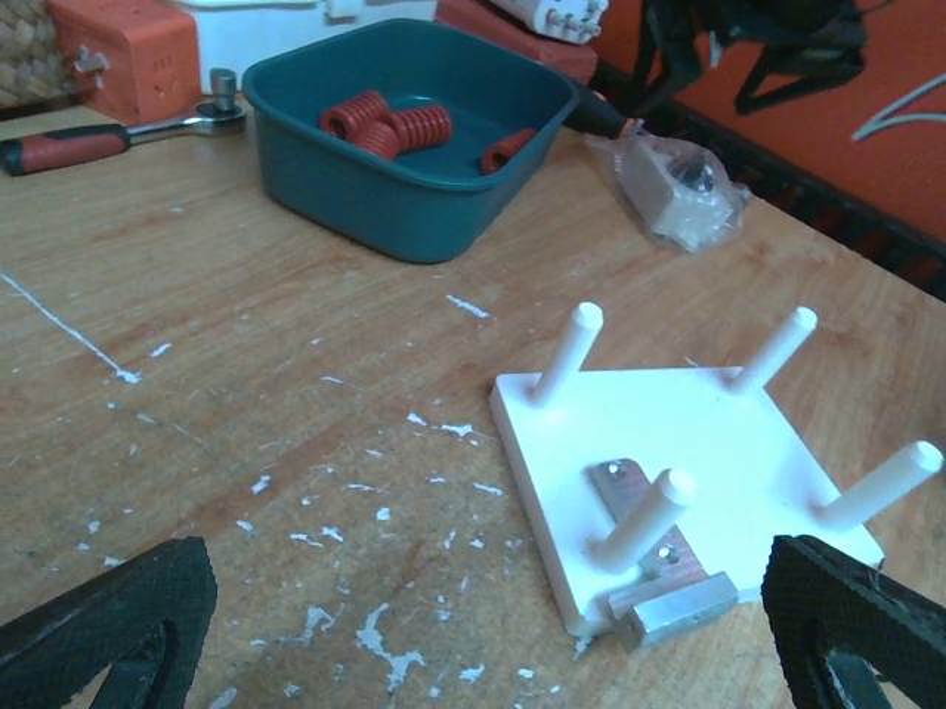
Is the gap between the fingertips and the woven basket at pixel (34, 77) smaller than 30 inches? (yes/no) yes
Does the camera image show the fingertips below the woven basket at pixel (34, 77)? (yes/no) yes
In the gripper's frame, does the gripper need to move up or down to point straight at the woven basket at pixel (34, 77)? up
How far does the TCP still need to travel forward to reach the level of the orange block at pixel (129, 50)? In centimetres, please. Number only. 31.0
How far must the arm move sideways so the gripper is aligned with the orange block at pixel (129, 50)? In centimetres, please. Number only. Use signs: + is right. -21.4
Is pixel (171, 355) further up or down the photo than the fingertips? up
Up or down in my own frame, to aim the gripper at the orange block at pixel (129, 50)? up
